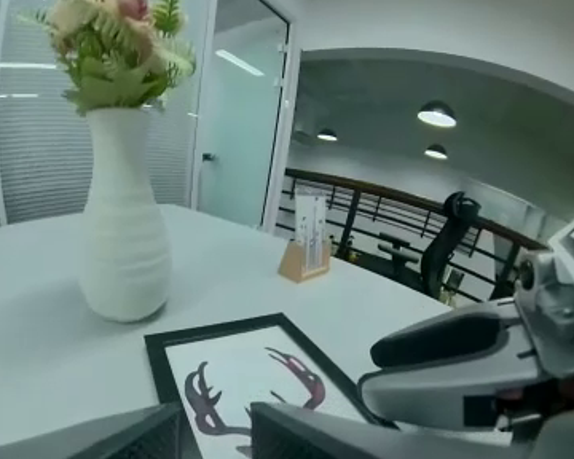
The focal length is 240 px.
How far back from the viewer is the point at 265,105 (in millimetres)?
2246

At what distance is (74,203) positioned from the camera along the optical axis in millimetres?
913

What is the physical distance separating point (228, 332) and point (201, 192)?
280.4 centimetres

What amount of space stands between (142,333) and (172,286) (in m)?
0.107

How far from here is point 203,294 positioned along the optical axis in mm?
288

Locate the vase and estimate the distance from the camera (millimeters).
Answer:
(125, 231), 174 millimeters

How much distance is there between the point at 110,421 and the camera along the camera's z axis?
56 mm

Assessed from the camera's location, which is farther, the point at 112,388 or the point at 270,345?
the point at 270,345

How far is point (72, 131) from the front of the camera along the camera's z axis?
2.770ft

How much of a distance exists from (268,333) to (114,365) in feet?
0.489

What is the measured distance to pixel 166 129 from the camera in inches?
51.50

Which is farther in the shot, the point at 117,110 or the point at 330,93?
the point at 330,93

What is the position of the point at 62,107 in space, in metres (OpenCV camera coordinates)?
(-0.954, -0.635, 0.777)

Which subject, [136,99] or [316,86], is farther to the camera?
[316,86]

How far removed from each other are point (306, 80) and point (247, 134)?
12.182 ft

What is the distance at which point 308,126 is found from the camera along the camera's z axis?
18.168ft

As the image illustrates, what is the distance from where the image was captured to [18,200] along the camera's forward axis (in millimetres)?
663

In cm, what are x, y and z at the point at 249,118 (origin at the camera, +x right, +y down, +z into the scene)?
(-32.4, -109.8, 233.7)
